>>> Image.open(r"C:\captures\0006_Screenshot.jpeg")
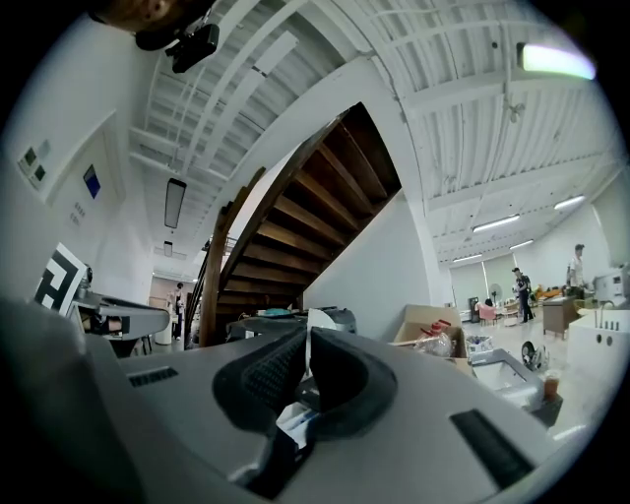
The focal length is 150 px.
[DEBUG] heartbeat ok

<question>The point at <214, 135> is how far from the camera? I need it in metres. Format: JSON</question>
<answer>{"result_m": 0.8}</answer>
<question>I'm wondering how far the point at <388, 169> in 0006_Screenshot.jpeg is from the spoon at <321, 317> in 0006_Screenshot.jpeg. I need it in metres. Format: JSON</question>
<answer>{"result_m": 1.9}</answer>
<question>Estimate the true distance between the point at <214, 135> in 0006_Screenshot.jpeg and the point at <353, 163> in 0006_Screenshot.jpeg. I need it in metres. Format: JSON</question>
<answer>{"result_m": 1.2}</answer>
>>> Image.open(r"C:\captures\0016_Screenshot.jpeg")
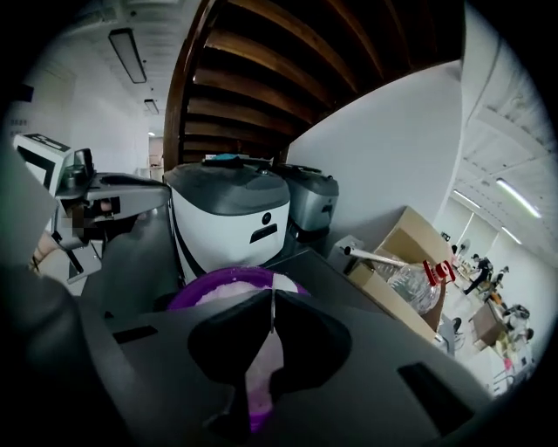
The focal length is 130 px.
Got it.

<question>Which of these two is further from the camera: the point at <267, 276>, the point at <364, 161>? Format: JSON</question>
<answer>{"result": "point at <364, 161>"}</answer>
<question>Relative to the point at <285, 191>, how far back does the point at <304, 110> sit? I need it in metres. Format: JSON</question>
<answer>{"result_m": 0.5}</answer>
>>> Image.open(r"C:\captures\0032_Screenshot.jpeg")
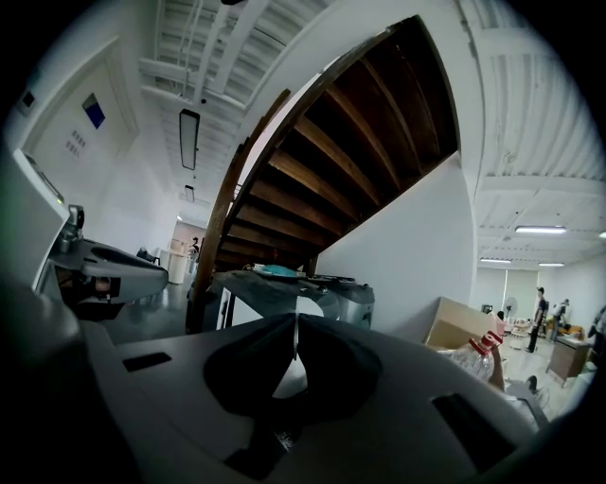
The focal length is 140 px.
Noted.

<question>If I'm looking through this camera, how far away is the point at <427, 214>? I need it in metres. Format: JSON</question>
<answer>{"result_m": 1.1}</answer>
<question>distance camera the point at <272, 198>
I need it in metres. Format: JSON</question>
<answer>{"result_m": 1.1}</answer>
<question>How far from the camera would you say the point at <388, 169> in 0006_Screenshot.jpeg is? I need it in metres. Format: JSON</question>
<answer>{"result_m": 1.4}</answer>
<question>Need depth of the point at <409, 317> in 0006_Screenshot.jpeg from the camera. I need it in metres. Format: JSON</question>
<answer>{"result_m": 1.3}</answer>
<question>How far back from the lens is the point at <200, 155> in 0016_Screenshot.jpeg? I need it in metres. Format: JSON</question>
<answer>{"result_m": 1.4}</answer>
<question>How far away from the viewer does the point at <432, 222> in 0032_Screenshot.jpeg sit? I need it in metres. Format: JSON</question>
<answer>{"result_m": 1.0}</answer>
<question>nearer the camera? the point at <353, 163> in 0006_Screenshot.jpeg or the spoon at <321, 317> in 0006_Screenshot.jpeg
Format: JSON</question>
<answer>{"result": "spoon at <321, 317> in 0006_Screenshot.jpeg"}</answer>
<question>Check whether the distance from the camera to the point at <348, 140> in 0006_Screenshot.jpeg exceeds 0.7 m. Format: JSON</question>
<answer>{"result": true}</answer>
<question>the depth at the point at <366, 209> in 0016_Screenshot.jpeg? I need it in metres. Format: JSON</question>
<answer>{"result_m": 1.1}</answer>
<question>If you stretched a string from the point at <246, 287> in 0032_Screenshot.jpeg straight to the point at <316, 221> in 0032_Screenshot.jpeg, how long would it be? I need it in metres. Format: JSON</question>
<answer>{"result_m": 1.1}</answer>
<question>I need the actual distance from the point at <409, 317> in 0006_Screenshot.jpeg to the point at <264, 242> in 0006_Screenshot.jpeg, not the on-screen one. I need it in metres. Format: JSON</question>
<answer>{"result_m": 1.6}</answer>
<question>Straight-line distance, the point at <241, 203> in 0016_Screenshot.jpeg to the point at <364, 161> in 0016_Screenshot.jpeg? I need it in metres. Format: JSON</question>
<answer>{"result_m": 1.2}</answer>
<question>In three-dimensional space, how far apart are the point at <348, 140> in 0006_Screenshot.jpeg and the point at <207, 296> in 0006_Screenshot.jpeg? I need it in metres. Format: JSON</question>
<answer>{"result_m": 2.0}</answer>
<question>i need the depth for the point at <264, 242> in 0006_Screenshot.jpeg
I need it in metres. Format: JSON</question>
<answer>{"result_m": 1.5}</answer>
